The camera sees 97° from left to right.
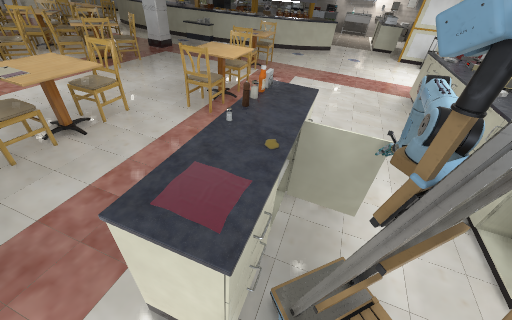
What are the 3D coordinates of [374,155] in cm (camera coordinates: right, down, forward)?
(81.2, -3.1, 156.9)

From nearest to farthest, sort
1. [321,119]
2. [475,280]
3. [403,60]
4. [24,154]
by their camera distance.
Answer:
[475,280] → [24,154] → [321,119] → [403,60]

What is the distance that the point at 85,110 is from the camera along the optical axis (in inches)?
126.64

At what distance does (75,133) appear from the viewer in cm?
274.7

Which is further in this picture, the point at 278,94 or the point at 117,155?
the point at 117,155

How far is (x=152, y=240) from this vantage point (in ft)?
2.511

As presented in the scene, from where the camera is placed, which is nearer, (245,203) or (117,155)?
(245,203)

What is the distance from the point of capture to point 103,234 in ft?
5.645

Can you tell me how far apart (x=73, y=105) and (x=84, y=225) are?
2.399 meters

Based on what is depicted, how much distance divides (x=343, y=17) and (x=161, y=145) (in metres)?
12.844

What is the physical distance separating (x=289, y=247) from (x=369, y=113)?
3127 millimetres

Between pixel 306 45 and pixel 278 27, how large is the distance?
1.132 metres

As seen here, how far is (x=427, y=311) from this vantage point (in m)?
1.472

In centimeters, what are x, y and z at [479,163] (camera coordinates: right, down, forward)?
(37.4, 0.6, 38.3)

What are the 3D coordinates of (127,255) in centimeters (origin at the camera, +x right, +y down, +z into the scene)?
(-54.9, 40.8, 97.9)

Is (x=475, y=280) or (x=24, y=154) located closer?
(x=475, y=280)

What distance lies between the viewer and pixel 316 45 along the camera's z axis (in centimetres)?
782.3

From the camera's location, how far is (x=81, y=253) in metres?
1.592

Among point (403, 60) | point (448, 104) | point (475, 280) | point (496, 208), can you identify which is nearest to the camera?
point (448, 104)

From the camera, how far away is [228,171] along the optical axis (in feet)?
3.492

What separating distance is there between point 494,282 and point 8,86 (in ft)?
20.815

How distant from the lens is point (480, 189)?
38.9 centimetres

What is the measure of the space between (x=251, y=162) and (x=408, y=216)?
2.383ft
